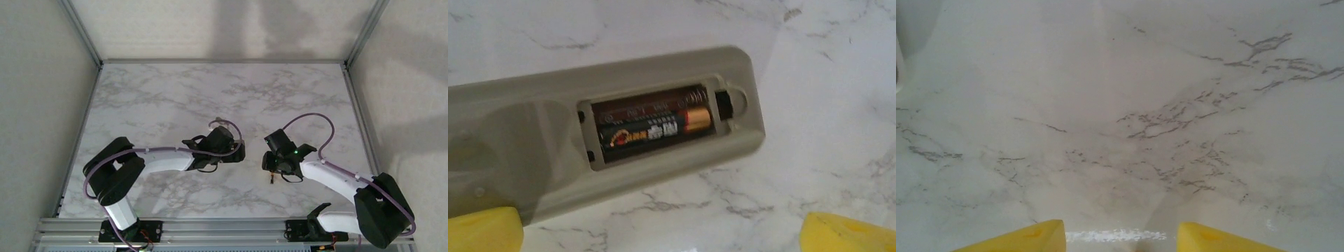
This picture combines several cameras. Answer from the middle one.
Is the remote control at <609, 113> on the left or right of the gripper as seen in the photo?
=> Left.
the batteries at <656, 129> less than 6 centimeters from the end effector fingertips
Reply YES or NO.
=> YES.
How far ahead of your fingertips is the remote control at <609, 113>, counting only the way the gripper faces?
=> 2.1 centimeters.
